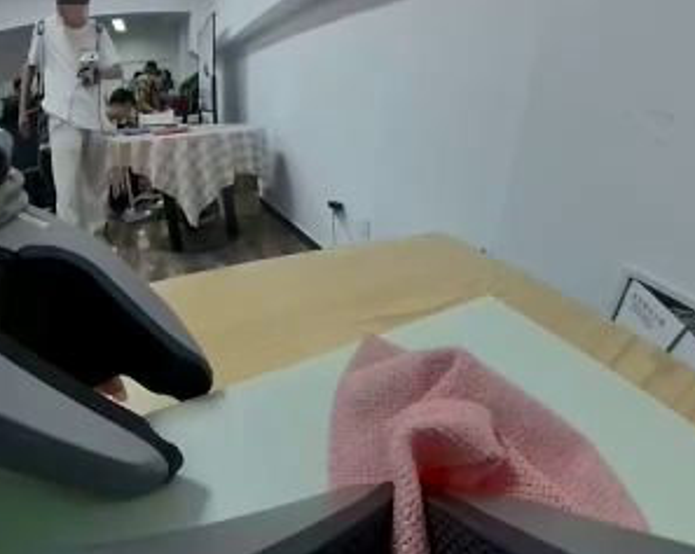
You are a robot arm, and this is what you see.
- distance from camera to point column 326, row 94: 172 cm
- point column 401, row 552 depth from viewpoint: 8 cm
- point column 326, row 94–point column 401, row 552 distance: 192 cm
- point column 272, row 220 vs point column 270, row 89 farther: point column 272, row 220
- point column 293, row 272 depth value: 39 cm
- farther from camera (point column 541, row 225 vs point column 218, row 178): point column 218, row 178
